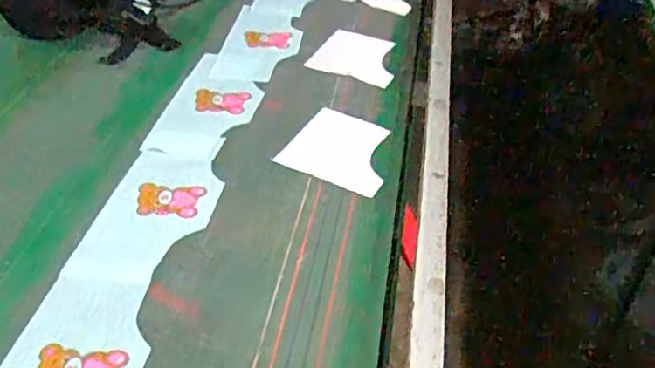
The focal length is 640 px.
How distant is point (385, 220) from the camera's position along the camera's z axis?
2.693 ft

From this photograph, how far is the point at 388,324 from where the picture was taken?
788 millimetres

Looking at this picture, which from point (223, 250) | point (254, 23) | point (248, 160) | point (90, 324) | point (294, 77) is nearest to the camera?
point (90, 324)

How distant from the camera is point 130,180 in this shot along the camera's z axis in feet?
2.767

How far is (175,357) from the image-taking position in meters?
0.661

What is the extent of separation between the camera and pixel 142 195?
824mm

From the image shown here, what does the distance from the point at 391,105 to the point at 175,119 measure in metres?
0.327

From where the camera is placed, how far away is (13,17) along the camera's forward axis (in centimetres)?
111.1

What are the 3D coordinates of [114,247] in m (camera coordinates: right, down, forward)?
(-0.247, 0.073, 0.752)

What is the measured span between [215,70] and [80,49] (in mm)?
248

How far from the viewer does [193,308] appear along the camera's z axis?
0.709 m

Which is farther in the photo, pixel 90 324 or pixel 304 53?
pixel 304 53

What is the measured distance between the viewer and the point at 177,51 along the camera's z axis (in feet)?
3.641

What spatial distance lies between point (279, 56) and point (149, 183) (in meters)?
0.376

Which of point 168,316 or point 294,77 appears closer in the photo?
point 168,316

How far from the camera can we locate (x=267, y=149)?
0.922 meters

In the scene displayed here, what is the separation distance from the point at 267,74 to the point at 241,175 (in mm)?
255

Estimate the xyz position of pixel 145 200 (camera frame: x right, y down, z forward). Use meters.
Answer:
(-0.232, 0.020, 0.819)

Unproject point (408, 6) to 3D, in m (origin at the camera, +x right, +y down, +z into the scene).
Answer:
(0.161, -0.354, 1.252)

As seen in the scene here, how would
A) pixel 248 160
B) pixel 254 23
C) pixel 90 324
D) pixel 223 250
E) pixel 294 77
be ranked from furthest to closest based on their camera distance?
1. pixel 254 23
2. pixel 294 77
3. pixel 248 160
4. pixel 223 250
5. pixel 90 324

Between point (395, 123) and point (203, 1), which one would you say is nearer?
point (395, 123)

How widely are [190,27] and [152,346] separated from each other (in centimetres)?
66.5

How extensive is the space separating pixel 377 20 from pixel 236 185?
1.920 ft
